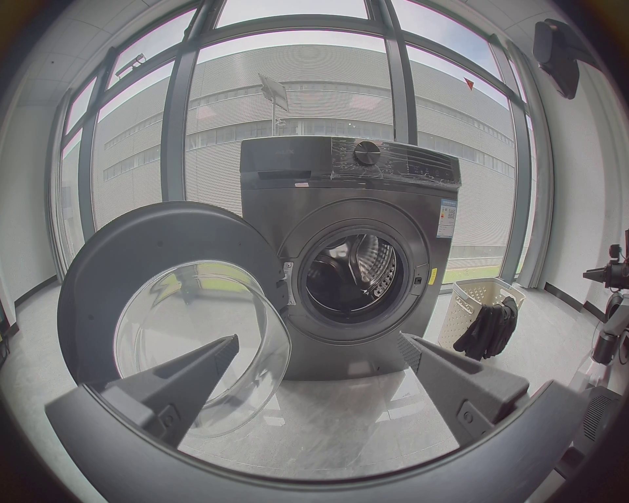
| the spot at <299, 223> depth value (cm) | 41 |
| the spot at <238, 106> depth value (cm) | 85 |
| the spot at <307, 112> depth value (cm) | 87 |
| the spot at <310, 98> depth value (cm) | 84 |
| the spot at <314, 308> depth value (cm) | 49 |
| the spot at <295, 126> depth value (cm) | 90 |
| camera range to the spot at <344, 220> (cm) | 41 |
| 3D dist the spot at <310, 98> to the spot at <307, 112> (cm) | 10 |
